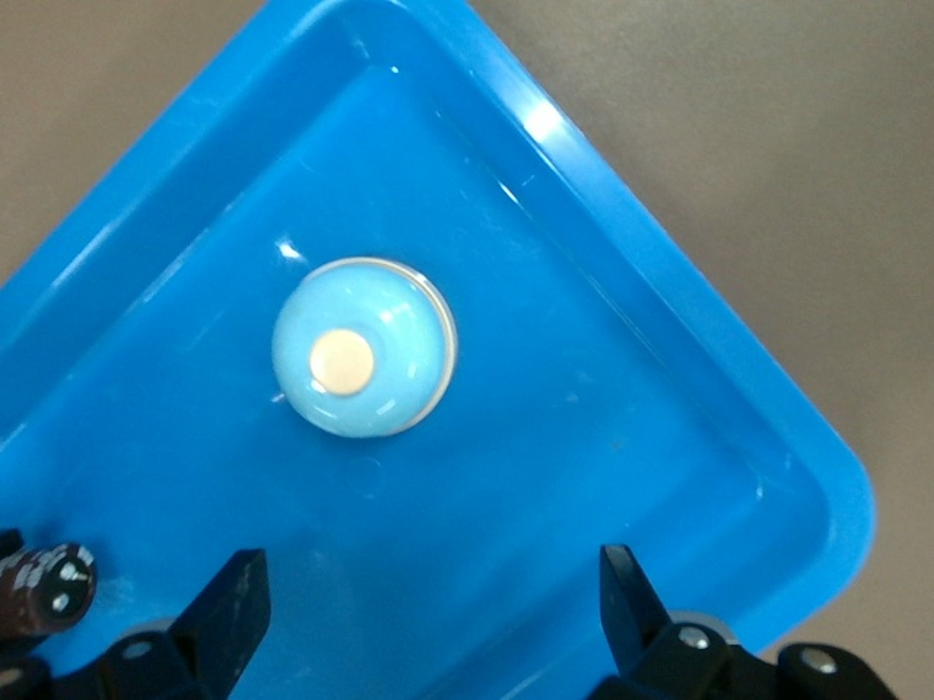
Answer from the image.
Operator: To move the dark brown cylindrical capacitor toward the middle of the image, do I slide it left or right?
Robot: Right
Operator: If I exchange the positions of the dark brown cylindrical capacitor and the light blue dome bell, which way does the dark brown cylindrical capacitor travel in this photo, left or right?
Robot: Right
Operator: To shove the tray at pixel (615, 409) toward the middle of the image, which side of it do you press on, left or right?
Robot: Right
